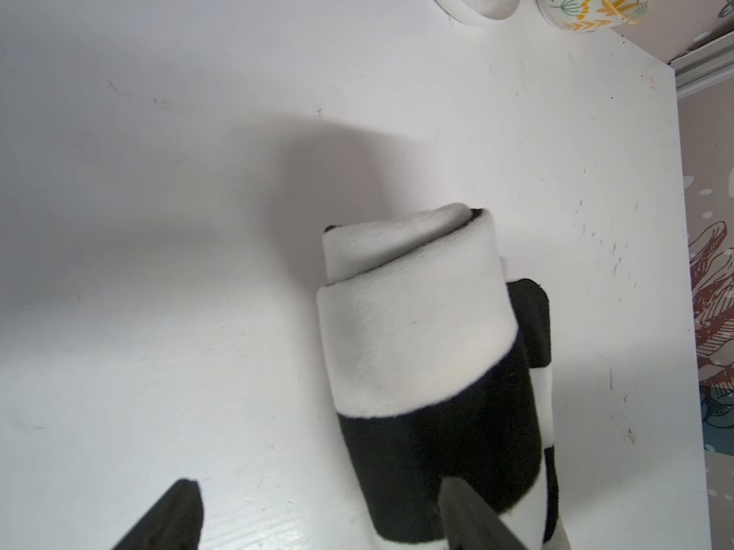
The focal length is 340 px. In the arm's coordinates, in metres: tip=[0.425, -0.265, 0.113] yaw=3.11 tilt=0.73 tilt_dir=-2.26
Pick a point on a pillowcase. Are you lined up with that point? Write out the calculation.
Pillowcase: pixel (418, 339)
Where the gripper would land, going straight down: (236, 418)
Gap right in the image ≈ 0.048 m
Gap up in the image ≈ 0.039 m
Image right, in the arm's axes = (cos(yaw), sin(yaw)) = (cos(3.11), sin(3.11)) = (-1.000, 0.032)
Image up, in the arm's axes = (-sin(yaw), cos(yaw)) = (-0.032, -1.000)
Move = gap right * image right + gap up * image up = 0.048 * (-1.000, 0.032) + 0.039 * (-0.032, -1.000) = (-0.049, -0.037) m
New position = tip + move = (0.425, -0.265) + (-0.049, -0.037) = (0.376, -0.302) m
Distance to move = sqrt((-0.049)^2 + (-0.037)^2) = 0.061 m
Lined up (within 0.02 m)? 0.061 >= 0.02, so no
